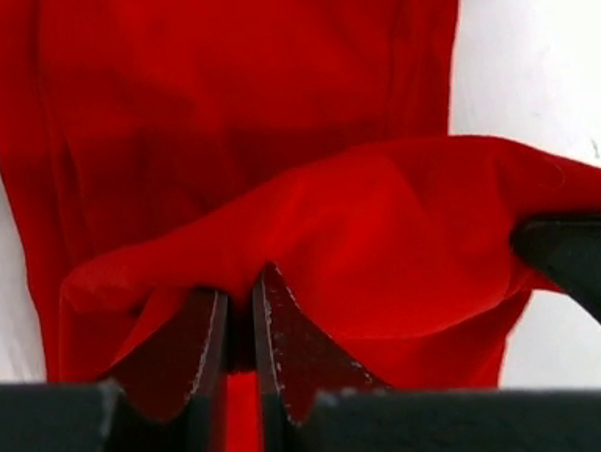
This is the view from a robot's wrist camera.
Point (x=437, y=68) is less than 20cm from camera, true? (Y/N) N
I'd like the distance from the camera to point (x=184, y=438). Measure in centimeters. The depth is 6.1cm.
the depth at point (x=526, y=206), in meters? I'd estimate 0.197m.
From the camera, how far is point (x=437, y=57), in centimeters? I'd estimate 26.6cm.
